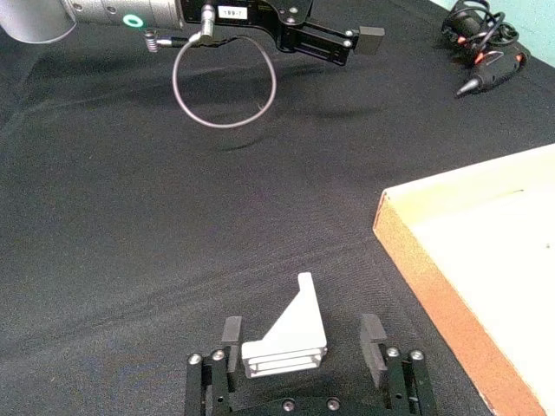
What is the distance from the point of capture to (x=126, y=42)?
0.445 meters

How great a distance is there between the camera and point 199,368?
126mm

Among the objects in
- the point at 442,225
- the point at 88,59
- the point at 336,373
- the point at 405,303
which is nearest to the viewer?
the point at 336,373

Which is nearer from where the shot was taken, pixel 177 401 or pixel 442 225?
pixel 177 401

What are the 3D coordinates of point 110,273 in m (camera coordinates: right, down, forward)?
(-0.109, 0.042, 0.223)

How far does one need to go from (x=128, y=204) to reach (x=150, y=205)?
17mm

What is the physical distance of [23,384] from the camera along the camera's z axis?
0.179 m

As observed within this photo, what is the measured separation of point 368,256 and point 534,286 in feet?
0.337

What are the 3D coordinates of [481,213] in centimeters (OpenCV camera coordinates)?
(15.1, 0.3, 25.0)

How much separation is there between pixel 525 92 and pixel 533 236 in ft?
0.695

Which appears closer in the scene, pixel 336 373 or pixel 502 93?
pixel 336 373

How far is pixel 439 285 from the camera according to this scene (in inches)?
7.17

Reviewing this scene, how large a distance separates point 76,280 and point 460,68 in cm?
44.3

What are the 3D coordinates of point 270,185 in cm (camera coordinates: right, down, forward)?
(-0.5, -1.9, 27.4)

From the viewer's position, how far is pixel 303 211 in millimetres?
256

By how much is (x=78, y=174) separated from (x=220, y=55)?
0.229 meters

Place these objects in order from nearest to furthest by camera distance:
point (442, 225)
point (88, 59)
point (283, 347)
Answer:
point (283, 347)
point (442, 225)
point (88, 59)

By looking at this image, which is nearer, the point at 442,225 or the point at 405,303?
the point at 405,303

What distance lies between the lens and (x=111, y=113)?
342 mm

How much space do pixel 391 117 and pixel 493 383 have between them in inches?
9.67

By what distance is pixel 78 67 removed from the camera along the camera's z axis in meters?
0.404

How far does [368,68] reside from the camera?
398mm

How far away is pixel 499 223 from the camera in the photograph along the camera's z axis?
0.244 metres
